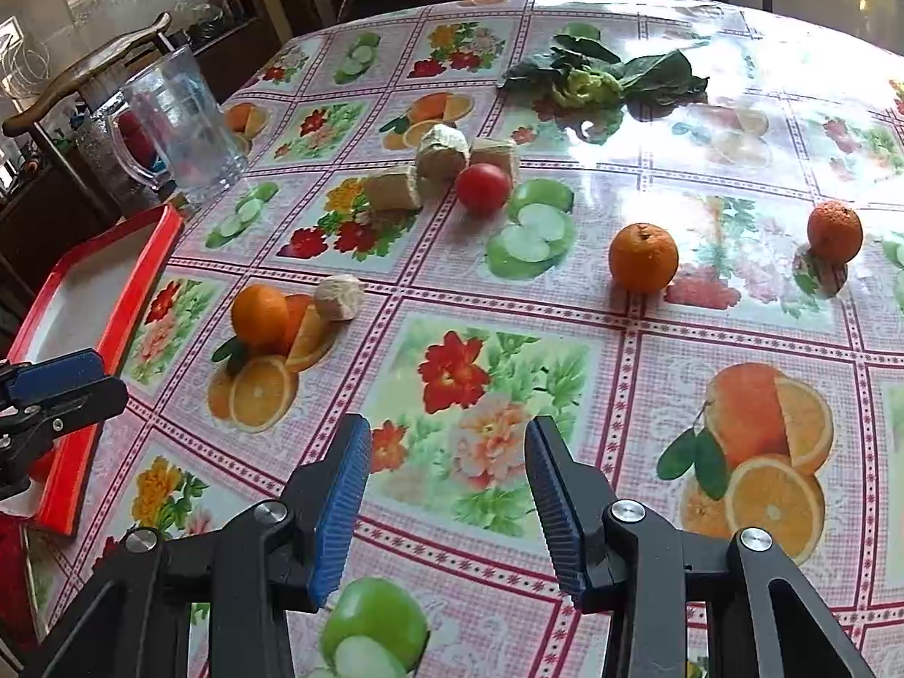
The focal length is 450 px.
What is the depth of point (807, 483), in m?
0.126
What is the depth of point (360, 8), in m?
1.572
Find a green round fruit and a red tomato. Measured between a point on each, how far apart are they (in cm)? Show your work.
Green round fruit: at (373, 607), depth ≈ 14.2 cm
Red tomato: at (483, 184), depth ≈ 25.4 cm
Gap across the image ≈ 19.2 cm
Depth gap = 25.4 − 14.2 = 11.2 cm
Total distance = √(gap across the image² + depth gap²) = √(19.2² + 11.2²) = 22.2 cm
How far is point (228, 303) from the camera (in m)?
0.280
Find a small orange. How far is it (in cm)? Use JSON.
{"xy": [259, 317], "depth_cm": 22.7}
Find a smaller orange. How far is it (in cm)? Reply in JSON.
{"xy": [642, 254], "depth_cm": 19.0}
